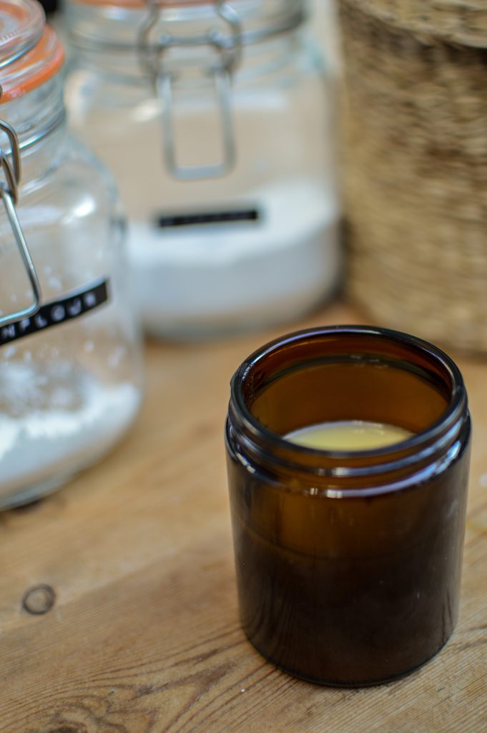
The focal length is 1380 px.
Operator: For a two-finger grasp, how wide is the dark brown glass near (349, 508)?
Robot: 66 mm
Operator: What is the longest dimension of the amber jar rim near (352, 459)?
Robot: It's 66 mm long.
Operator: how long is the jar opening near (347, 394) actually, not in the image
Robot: close to 70 mm
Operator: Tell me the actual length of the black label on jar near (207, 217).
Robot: I make the black label on jar near (207, 217) about 43 mm.
